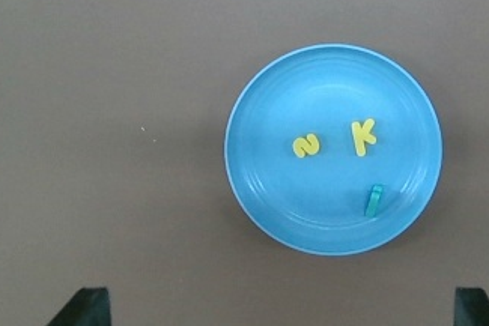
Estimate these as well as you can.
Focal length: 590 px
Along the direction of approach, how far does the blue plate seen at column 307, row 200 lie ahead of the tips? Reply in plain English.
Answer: Projected onto the approach axis, the distance from the fingertips to the blue plate seen at column 307, row 200 comes to 388 mm.
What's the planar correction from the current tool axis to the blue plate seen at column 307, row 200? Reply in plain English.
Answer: The alignment correction needed for the blue plate seen at column 307, row 200 in the gripper's own frame is 3 mm to the left and 88 mm down.
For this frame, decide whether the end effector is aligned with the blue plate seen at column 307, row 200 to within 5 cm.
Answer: No
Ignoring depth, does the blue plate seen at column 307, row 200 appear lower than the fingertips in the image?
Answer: No.
